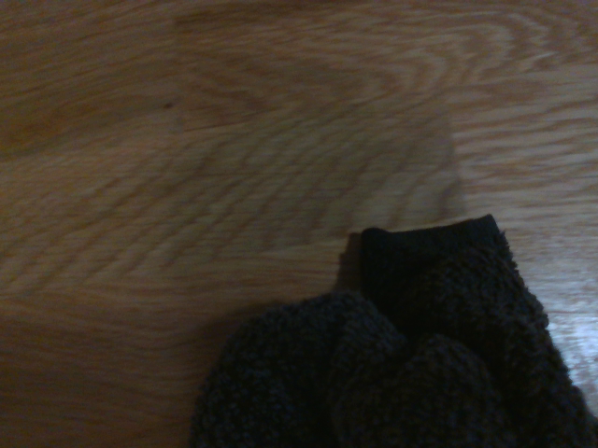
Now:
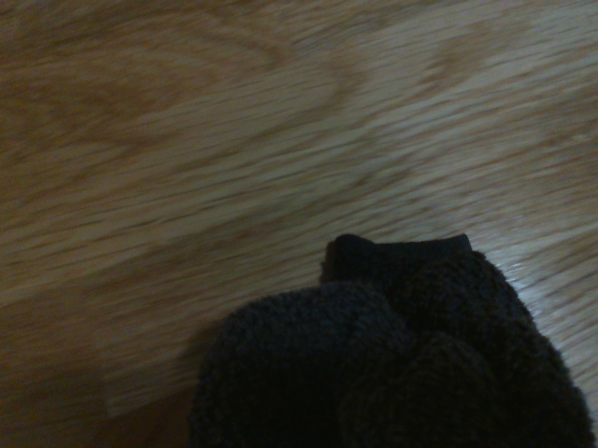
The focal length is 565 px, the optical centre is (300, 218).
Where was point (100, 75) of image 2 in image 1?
out of view
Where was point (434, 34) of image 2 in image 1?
out of view
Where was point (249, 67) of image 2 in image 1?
out of view
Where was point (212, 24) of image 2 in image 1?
out of view
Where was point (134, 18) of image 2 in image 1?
out of view
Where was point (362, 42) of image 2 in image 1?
out of view
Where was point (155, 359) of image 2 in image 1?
out of view
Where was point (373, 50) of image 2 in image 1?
out of view
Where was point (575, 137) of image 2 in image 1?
out of view
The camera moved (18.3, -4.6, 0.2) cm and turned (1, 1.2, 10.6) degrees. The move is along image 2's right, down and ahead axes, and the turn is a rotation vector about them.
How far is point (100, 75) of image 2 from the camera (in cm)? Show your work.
In image 1: out of view, so can't triangulate
Depth by eye ≈ 22.7 cm
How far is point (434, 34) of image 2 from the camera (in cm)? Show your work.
In image 1: out of view, so can't triangulate
Depth by eye ≈ 22.6 cm
